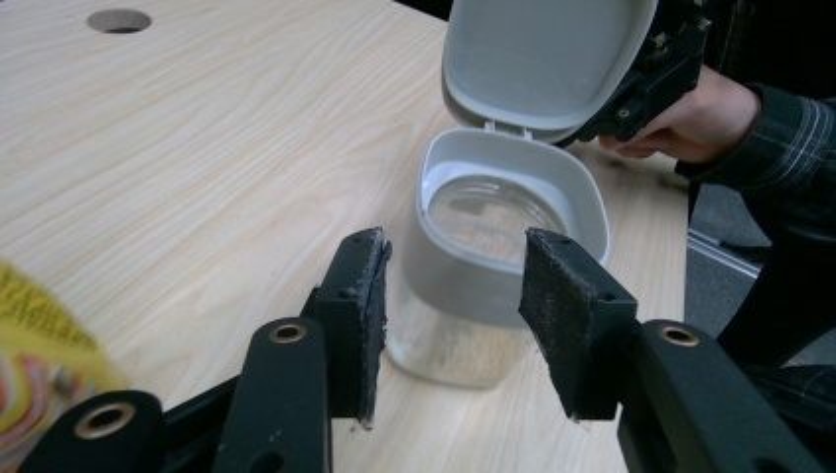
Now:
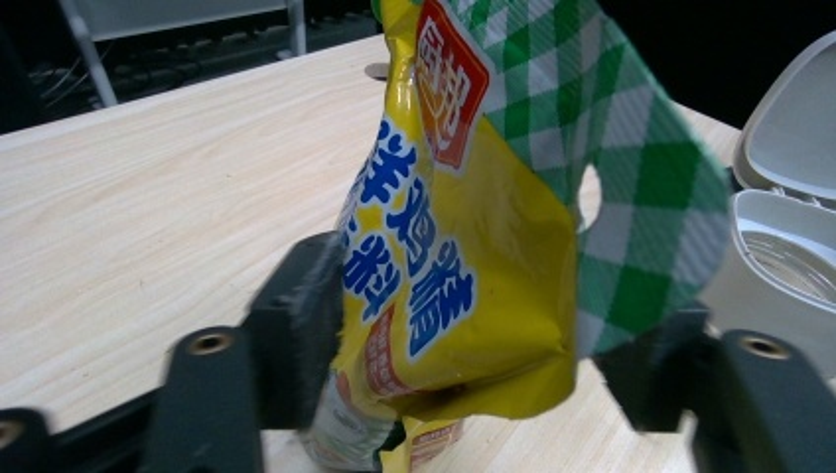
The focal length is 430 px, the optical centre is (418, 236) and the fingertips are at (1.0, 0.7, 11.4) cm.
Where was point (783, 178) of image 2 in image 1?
[492, 109]
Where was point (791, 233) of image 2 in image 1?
[511, 171]
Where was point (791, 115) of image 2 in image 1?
[479, 29]
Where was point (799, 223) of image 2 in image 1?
[515, 159]
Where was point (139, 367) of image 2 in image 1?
out of view
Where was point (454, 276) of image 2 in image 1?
out of view
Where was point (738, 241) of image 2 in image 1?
[419, 201]
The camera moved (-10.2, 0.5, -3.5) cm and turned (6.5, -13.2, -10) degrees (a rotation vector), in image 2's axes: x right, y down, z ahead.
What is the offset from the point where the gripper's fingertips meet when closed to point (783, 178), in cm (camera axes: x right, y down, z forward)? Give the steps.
In image 1: (492, 109)
Lens distortion: small
Without the rotation = (492, 109) rotated by (-6.5, 13.2, 10) degrees = (615, 177)
Disparity in x = 615 - 783 = -168 px
Pixels from centre = 615 - 418 = 197 px
Depth = (focal length × move right - pixels from centre × move ahead) / disparity = (430 × (-10.2) - 197 × (-3.5)) / (-168) = (-4386 - (-689.5)) / (-168) = -3696.5 / (-168) = 22.0 cm
Right of the camera ≈ 18.9 cm
Down from the camera ≈ -3.0 cm
From the fingertips = (right, down, depth) - fingertips = (18.9, -3.0, 22.0) - (1.0, 0.7, 11.4) = (17.9, -3.7, 10.6) cm
Between the fingers? no
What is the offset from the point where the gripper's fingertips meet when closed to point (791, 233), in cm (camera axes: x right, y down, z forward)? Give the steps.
In image 1: (511, 171)
Lens distortion: small
Without the rotation = (511, 171) rotated by (-6.5, 13.2, 10) degrees = (627, 244)
Disparity in x = 627 - 791 = -164 px
Pixels from centre = 627 - 418 = 209 px
Depth = (focal length × move right - pixels from centre × move ahead) / disparity = (430 × (-10.2) - 209 × (-3.5)) / (-164) = (-4386 - (-731.5)) / (-164) = -3654.5 / (-164) = 22.3 cm
Right of the camera ≈ 19.6 cm
Down from the camera ≈ -0.2 cm
From the fingertips = (right, down, depth) - fingertips = (19.6, -0.2, 22.3) - (1.0, 0.7, 11.4) = (18.6, -0.9, 10.9) cm
Between the fingers? no
